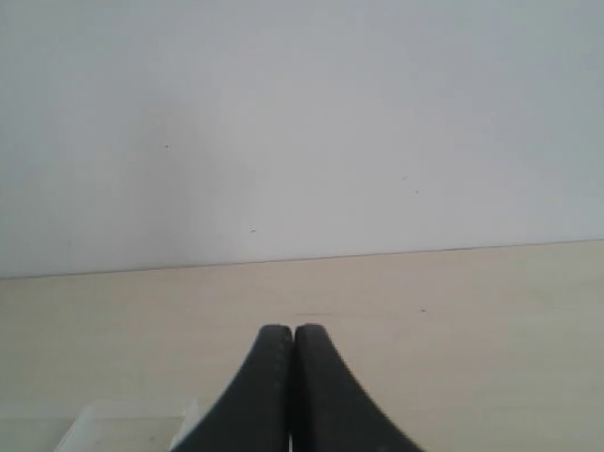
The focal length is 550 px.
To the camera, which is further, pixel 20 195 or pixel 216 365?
pixel 20 195

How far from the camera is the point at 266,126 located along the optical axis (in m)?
0.63

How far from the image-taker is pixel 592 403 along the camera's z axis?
0.43 m

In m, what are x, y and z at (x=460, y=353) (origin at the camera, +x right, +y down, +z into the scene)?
(0.139, 0.112, 0.496)

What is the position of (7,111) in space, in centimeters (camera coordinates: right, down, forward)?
(-34.7, -13.5, 64.9)

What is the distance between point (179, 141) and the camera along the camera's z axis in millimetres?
649

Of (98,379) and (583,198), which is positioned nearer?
(98,379)

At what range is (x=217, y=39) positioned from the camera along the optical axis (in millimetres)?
592

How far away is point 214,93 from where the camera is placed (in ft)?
2.03

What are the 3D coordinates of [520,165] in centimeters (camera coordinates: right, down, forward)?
(24.5, -6.8, 63.0)

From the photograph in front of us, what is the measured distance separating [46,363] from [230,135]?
0.31 meters

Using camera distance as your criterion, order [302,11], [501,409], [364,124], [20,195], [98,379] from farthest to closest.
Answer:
[20,195] > [364,124] > [302,11] > [98,379] > [501,409]

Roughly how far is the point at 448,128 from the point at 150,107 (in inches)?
13.31

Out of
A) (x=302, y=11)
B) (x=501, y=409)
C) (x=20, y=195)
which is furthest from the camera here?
(x=20, y=195)

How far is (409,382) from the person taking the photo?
465mm

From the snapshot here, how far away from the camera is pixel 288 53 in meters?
0.59

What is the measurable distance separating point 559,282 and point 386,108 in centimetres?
26.0

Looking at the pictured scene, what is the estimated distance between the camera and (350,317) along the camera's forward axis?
56.8cm

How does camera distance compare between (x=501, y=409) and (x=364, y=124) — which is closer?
(x=501, y=409)

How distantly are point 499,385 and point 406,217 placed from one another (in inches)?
10.14

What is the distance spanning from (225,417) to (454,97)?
575 millimetres

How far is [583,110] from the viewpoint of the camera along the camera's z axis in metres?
0.60

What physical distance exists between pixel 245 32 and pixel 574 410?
18.17 inches
